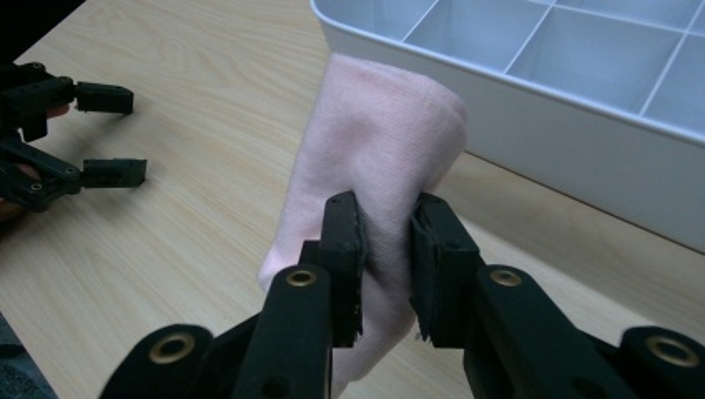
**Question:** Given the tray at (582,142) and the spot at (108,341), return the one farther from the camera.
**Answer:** spot at (108,341)

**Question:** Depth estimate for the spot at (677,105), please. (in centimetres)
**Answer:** 19.7

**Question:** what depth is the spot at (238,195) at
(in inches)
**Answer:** 10.1

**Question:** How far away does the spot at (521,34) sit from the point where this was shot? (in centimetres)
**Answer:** 22.0

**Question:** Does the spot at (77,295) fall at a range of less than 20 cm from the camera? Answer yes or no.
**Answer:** no

